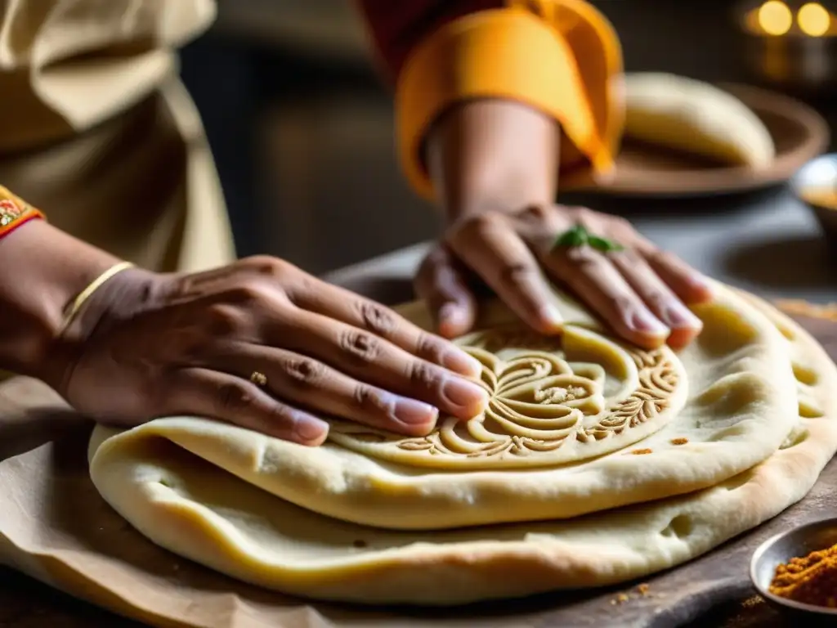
How far is the gold bangle bracelet seen at (89, 293) from the raw naan dough seen at (469, 491) (m)? Leave out the unit. Answer: 0.211
Let me check the distance from the point at (720, 220) to the point at (623, 244). Report lengths in m. Leave out the unit. Answer: 0.285
How far is the gold bangle bracelet from me, looking through this camera (m)? Leave out the unit. Answer: 0.756
Compute the depth of the raw naan dough seen at (469, 491) in camera coordinates. Report lengths in m. Leave out the unit. Answer: 0.668
How much more depth does the point at (720, 220) have than the point at (623, 244) (m)? Leave out the unit. Answer: 0.265
Estimate the distance between the camera and the point at (374, 438). Report lengths in m. Leave out the unit. Answer: 0.712
camera to the point at (218, 511) distance pls
Report lengths in m. Leave out the unit. Answer: 0.690
